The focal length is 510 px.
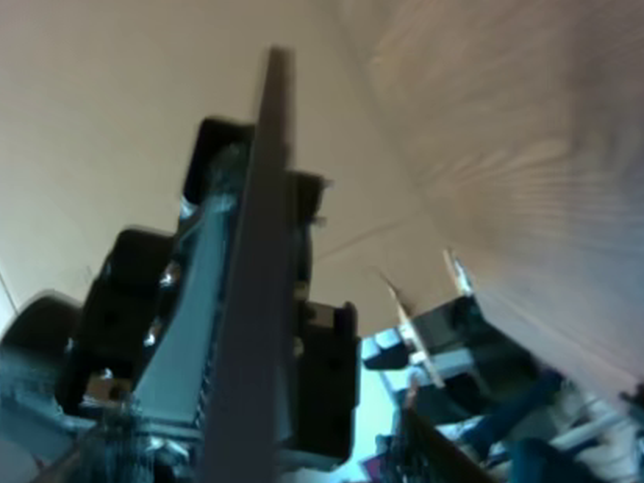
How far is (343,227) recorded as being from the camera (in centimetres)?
79.5

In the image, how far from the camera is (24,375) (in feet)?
0.68

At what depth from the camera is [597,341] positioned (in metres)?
0.43

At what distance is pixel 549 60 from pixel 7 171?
77.8 cm

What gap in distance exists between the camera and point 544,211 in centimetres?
41.1

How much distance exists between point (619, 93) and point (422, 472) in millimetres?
254

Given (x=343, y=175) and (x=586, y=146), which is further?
(x=343, y=175)

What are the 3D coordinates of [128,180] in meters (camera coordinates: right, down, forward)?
(-0.302, -0.095, 0.767)

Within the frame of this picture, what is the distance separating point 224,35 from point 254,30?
4.6 centimetres

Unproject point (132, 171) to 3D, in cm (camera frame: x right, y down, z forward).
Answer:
(-29.7, -11.0, 76.7)

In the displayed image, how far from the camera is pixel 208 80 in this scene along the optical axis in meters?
0.77

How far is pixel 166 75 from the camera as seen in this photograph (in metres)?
0.76

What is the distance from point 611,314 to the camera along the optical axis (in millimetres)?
387

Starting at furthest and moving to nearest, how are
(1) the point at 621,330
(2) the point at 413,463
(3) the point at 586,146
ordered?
(1) the point at 621,330 > (3) the point at 586,146 > (2) the point at 413,463

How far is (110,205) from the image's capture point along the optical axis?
2.523ft

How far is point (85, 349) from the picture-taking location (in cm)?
16.7

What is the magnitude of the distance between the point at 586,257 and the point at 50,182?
2.408ft

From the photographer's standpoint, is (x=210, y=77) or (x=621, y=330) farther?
(x=210, y=77)

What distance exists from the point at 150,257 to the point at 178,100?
0.65 m

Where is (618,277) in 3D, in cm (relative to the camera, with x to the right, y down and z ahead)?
(19.7, 2.4, 35.7)

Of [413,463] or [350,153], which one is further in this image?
[350,153]

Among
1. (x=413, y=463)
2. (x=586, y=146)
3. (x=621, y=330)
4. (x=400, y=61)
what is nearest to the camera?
(x=413, y=463)

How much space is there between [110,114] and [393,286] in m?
0.52
